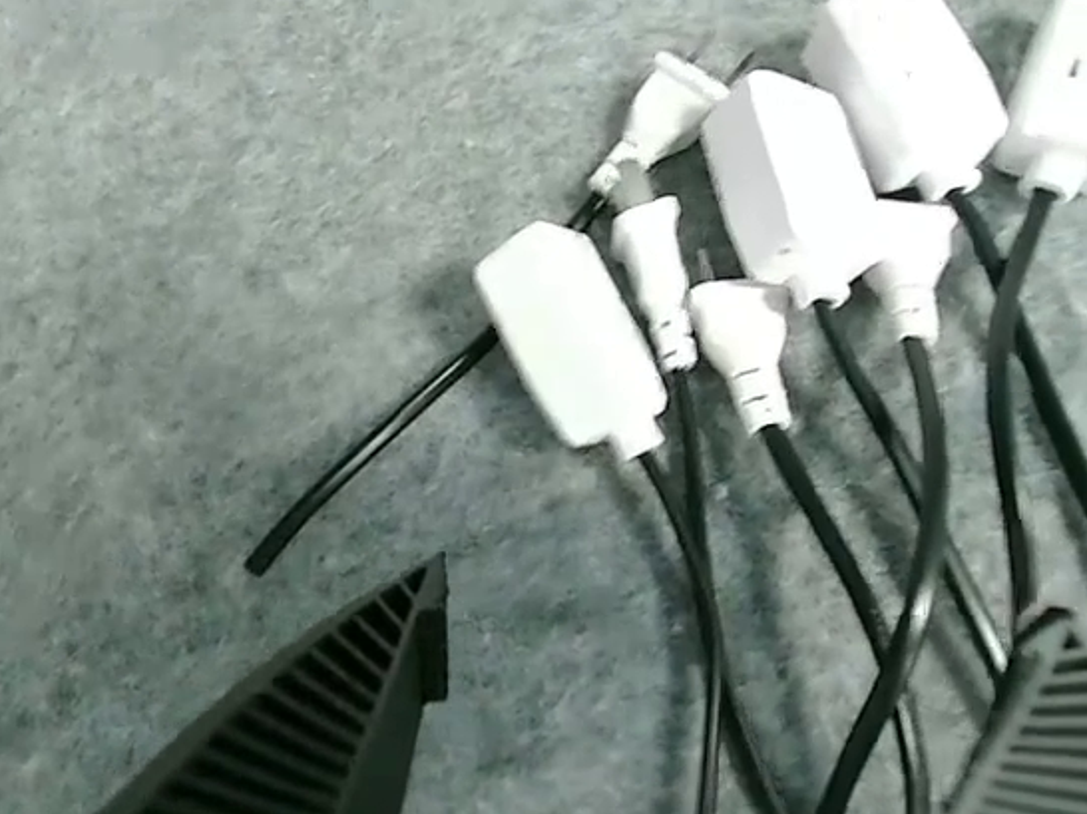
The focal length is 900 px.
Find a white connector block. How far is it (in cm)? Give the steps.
Position in the image: (886, 48)
Edges: (851, 123), (974, 50)
Size in the image = sqrt((974 - 851)^2 + (123 - 50)^2) = 143 px
Physical size ≈ 3.6 cm
Depth = focal length * physical size / size in the image = 900 * 3.6 / 143 = 22.7 cm
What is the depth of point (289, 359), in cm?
23.9
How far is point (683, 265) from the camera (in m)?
0.229
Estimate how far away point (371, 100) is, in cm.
26.0
